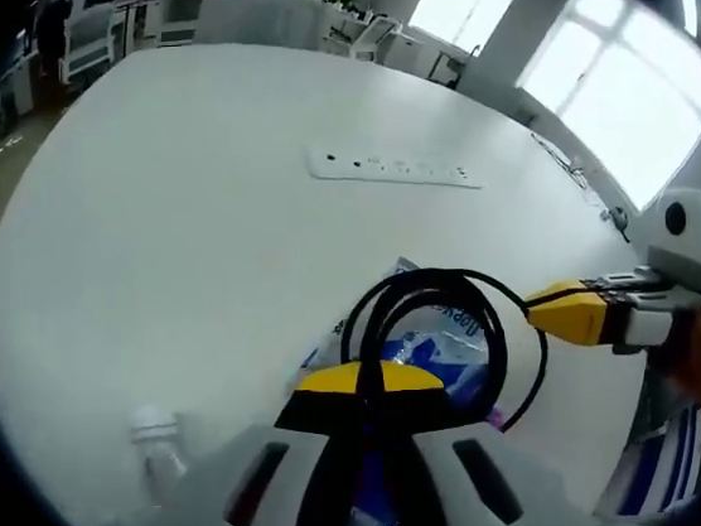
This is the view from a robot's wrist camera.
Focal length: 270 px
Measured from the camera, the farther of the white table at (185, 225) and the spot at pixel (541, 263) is the spot at pixel (541, 263).
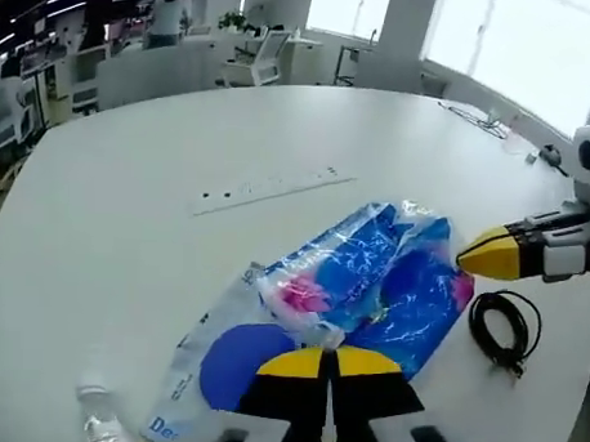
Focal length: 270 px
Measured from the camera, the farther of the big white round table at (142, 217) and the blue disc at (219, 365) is the big white round table.
